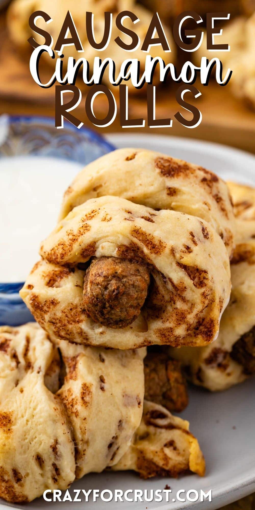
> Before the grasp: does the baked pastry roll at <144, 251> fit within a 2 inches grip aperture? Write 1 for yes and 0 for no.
0
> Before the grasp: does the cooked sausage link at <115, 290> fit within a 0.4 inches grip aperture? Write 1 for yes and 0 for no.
0
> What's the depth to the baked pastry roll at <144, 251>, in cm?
Maybe 29.3 centimeters.
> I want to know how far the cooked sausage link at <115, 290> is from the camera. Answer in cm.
Maybe 28.4 centimeters.
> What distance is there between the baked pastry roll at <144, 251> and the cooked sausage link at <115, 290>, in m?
Somewhere around 0.018 meters.
